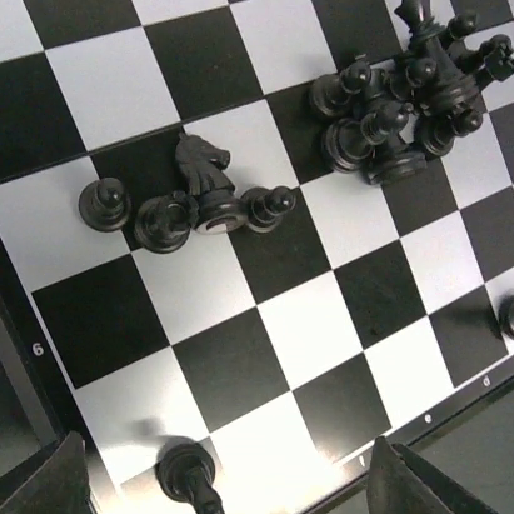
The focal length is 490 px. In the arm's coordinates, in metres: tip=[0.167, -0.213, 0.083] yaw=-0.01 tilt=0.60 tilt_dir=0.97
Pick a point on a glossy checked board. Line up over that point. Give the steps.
Glossy checked board: at (327, 333)
Where the gripper would land: (160, 412)
Error right in the image ≈ 0.059 m
Error up in the image ≈ 0.025 m
Image right, in the arm's axes = (cos(yaw), sin(yaw)) = (cos(-0.01), sin(-0.01)) = (1.000, -0.010)
Image up, in the arm's axes = (-sin(yaw), cos(yaw)) = (0.010, 1.000)
Move = error right × image right + error up × image up = 0.059 × (1.000, -0.010) + 0.025 × (0.010, 1.000) = (0.059, 0.024) m
Goal = tip + move = (0.167, -0.213) + (0.059, 0.024) = (0.226, -0.189) m
Length of the move = √(0.059² + 0.024²) = 0.064 m
Already lined up (within 0.02 m)? 0.064 ≥ 0.02, so no
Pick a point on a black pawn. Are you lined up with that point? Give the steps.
Black pawn: at (104, 201)
Where the gripper would land: (160, 412)
Error right in the image ≈ -0.020 m
Error up in the image ≈ 0.060 m
Image right, in the arm's axes = (cos(yaw), sin(yaw)) = (cos(-0.01), sin(-0.01)) = (1.000, -0.010)
Image up, in the arm's axes = (-sin(yaw), cos(yaw)) = (0.010, 1.000)
Move = error right × image right + error up × image up = -0.020 × (1.000, -0.010) + 0.060 × (0.010, 1.000) = (-0.019, 0.060) m
Goal = tip + move = (0.167, -0.213) + (-0.019, 0.060) = (0.148, -0.153) m
Length of the move = √((-0.019)² + 0.060²) = 0.063 m
Lined up (within 0.02 m)? 0.063 ≥ 0.02, so no
